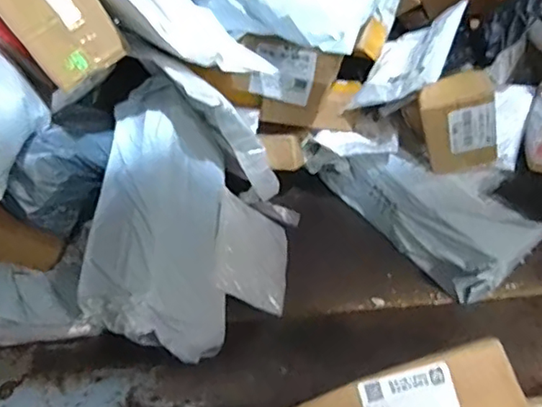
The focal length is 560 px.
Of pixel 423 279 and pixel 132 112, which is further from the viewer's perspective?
pixel 423 279

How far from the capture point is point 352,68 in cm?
76.8

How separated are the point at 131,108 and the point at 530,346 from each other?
55.2cm

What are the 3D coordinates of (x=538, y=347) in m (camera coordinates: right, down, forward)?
(0.308, 0.166, 0.653)

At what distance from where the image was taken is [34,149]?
0.614m

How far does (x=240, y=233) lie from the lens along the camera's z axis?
28.52 inches

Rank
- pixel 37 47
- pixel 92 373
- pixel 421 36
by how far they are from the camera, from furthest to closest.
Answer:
pixel 421 36
pixel 92 373
pixel 37 47

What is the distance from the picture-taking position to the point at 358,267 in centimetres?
78.3

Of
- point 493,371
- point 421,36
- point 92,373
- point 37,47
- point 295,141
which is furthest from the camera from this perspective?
point 295,141

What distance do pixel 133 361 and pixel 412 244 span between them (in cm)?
39.3

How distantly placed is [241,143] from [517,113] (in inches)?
14.68

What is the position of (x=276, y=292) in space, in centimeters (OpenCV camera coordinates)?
(0.6, 11.5, 73.2)

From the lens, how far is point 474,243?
0.681 metres

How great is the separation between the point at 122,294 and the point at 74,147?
0.197 meters

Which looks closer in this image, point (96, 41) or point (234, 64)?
point (96, 41)

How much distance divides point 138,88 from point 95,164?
113 millimetres

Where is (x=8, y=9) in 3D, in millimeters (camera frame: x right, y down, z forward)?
(-243, -180, 521)

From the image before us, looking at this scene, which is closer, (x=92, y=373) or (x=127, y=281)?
(x=127, y=281)

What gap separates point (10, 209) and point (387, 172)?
460 mm

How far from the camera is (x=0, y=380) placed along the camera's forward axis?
1.981 feet

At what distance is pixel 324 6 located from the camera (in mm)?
583

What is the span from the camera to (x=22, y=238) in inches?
26.49

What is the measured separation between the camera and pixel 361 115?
2.464ft
